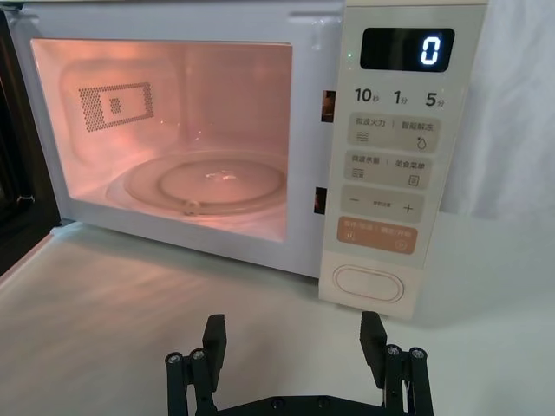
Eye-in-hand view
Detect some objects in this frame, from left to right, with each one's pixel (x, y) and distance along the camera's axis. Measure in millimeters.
round glass turntable plate: [204, 183]; 450 mm
white microwave oven: [310, 138]; 257 mm

